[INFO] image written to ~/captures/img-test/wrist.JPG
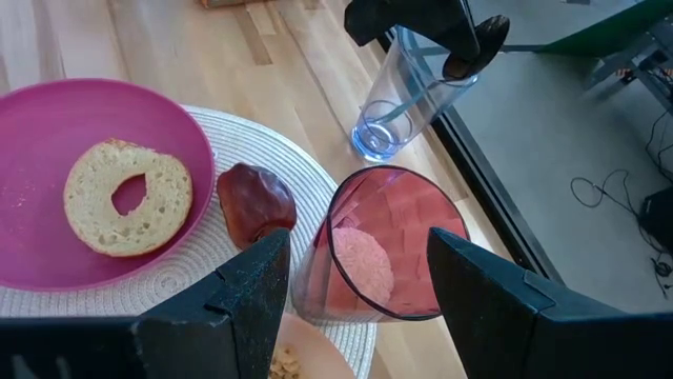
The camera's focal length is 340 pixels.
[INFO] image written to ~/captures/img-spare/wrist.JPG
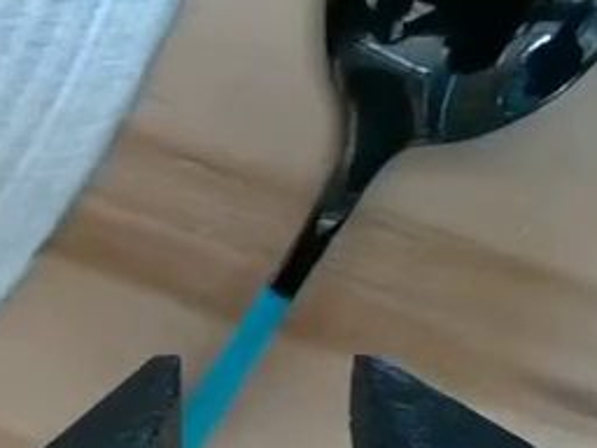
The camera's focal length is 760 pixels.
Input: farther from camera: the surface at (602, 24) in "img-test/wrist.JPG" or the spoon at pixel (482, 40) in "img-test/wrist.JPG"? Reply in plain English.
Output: The surface at (602, 24) in "img-test/wrist.JPG" is more distant.
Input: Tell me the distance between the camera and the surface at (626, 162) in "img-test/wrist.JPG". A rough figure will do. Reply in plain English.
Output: The depth is 2.2 meters.
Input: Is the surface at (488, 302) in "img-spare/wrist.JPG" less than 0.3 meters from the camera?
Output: Yes.
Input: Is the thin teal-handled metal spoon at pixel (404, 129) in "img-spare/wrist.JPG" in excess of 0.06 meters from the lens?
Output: Yes.
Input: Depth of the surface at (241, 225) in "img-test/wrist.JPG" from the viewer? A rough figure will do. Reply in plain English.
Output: Depth: 0.3 meters.
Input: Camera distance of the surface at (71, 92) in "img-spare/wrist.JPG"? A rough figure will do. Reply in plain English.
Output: Its depth is about 0.1 meters.
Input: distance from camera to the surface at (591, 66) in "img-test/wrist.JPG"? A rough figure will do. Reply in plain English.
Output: Close to 2.7 meters.
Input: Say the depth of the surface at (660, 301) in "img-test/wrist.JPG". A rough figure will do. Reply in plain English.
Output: That's 1.7 meters.
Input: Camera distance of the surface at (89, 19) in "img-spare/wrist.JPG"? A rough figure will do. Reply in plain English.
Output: Looks like 0.1 meters.
